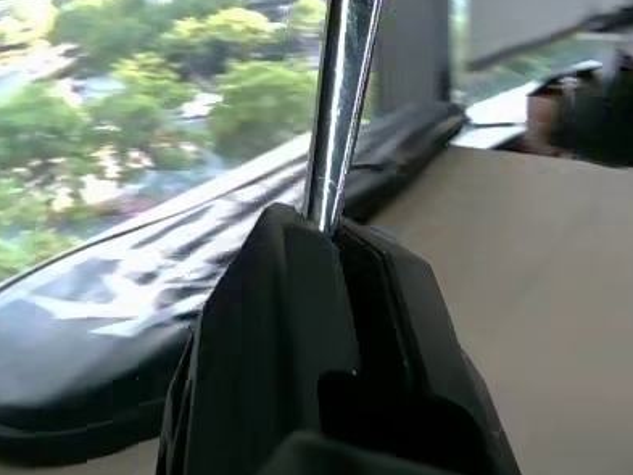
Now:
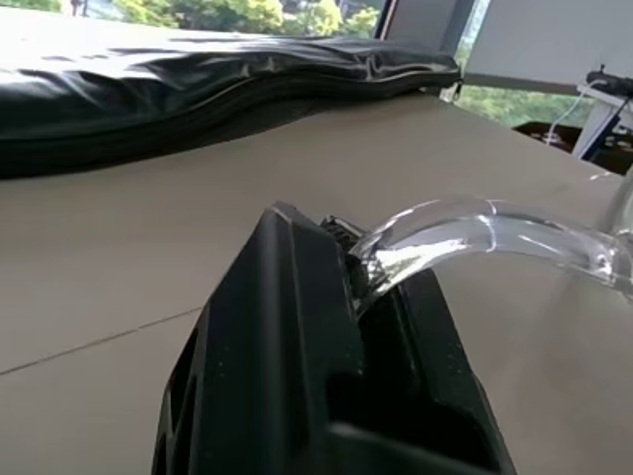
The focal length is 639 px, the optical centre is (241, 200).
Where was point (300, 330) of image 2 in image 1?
on the gripper
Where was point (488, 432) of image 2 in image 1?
on the gripper
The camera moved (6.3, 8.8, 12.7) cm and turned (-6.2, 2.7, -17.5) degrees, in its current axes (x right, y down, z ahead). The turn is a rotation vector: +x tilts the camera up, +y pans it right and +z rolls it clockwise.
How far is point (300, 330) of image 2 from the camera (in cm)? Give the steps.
Match in image 1: it moves with the camera, so can't triangulate
Depth by eye: about 6.1 cm
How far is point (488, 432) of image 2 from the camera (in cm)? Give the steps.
Match in image 1: it moves with the camera, so can't triangulate
Depth by eye: about 6.2 cm
